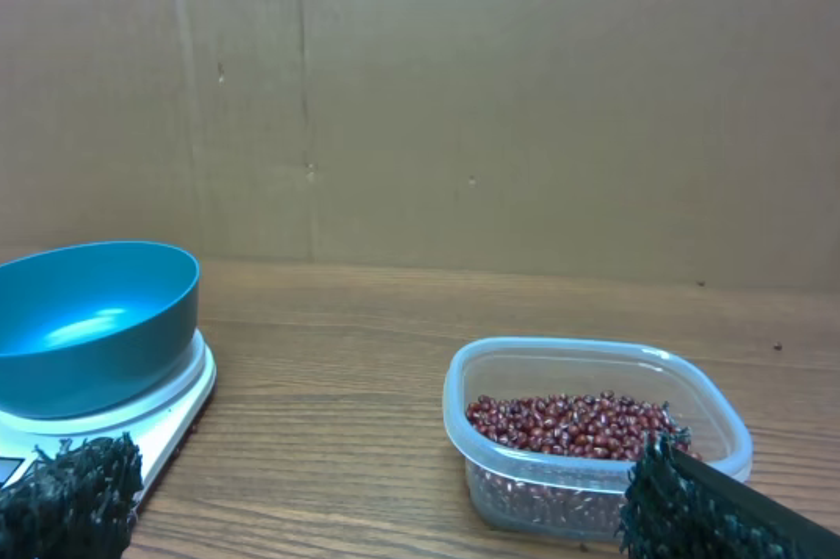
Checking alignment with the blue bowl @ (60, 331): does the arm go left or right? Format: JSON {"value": "left"}
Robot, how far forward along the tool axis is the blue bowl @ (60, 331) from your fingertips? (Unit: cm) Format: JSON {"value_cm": 27.6}
